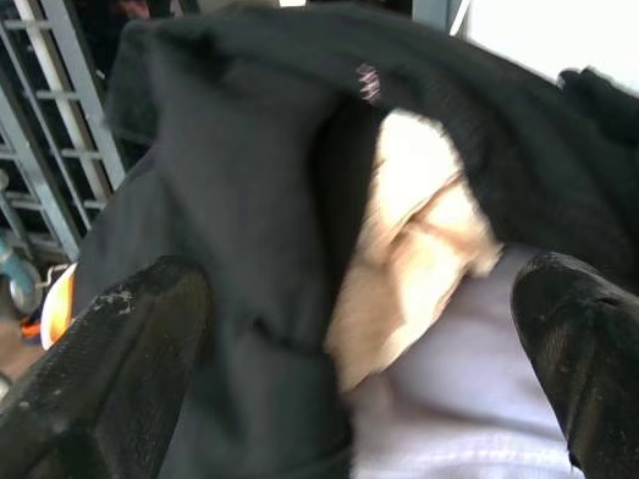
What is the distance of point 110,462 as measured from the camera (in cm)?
6.2

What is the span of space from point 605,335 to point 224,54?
153 mm

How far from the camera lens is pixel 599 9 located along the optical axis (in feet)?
2.16

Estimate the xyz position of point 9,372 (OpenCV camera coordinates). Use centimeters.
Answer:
(-67.6, 28.9, 109.1)

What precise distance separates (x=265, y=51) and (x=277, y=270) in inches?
3.16

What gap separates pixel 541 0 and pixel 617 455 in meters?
0.75

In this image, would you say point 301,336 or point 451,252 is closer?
point 301,336

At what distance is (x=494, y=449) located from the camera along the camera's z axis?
5.22 inches

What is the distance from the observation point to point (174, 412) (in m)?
0.09

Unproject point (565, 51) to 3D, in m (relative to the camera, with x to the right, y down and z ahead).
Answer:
(0.349, -0.266, 0.700)

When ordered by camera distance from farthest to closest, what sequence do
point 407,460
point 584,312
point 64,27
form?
1. point 64,27
2. point 407,460
3. point 584,312

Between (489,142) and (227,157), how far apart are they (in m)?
0.08

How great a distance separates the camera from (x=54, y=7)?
2.886ft

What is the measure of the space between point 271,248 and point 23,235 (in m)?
1.23

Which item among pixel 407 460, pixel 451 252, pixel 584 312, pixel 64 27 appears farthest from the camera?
pixel 64 27

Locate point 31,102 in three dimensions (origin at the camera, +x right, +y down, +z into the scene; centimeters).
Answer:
(-56.6, -27.0, 99.9)

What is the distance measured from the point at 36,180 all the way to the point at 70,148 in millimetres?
101

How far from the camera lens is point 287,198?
0.14 metres

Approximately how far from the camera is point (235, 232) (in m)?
0.14

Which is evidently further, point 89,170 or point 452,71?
point 89,170

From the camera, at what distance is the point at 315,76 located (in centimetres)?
16.4

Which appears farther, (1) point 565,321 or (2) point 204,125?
(2) point 204,125

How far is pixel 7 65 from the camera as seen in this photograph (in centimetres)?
97.0
